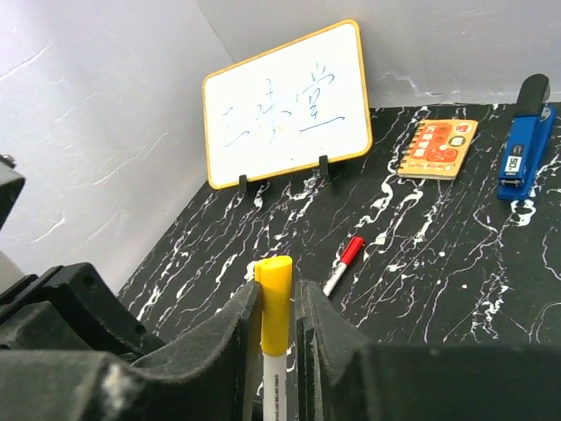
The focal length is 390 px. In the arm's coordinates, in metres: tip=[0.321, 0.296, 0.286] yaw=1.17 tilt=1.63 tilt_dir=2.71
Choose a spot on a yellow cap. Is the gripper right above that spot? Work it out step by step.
Yellow cap: pixel (274, 270)
Where the gripper would land: (279, 287)
Error right in the image ≈ 0.005 m
Error up in the image ≈ -0.001 m
Image right, in the arm's axes = (cos(yaw), sin(yaw)) = (cos(1.17), sin(1.17)) = (0.390, 0.921)
Image up, in the arm's axes = (-sin(yaw), cos(yaw)) = (-0.921, 0.390)
Move = error right · image right + error up · image up = 0.005 · (0.390, 0.921) + (-0.001) · (-0.921, 0.390) = (0.003, 0.004) m
Target = tip + move = (0.321, 0.296) + (0.003, 0.004) = (0.324, 0.300) m
Length of the move = √(0.003² + 0.004²) = 0.005 m
Lined up (within 0.02 m)? 0.005 < 0.02, so yes
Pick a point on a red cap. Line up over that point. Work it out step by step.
Red cap: pixel (356, 244)
Where the gripper would land: (279, 287)
Error right in the image ≈ -0.034 m, after correcting for the viewing angle (in raw pixels, the point is right of the landing spot)
Error up in the image ≈ 0.244 m
Image right, in the arm's axes = (cos(yaw), sin(yaw)) = (cos(1.17), sin(1.17)) = (0.390, 0.921)
Image up, in the arm's axes = (-sin(yaw), cos(yaw)) = (-0.921, 0.390)
Move = error right · image right + error up · image up = -0.034 · (0.390, 0.921) + 0.244 · (-0.921, 0.390) = (-0.238, 0.064) m
Target = tip + move = (0.321, 0.296) + (-0.238, 0.064) = (0.083, 0.360) m
Length of the move = √((-0.238)² + 0.064²) = 0.246 m
Lined up before the move (within 0.02 m)? 0.246 ≥ 0.02, so no
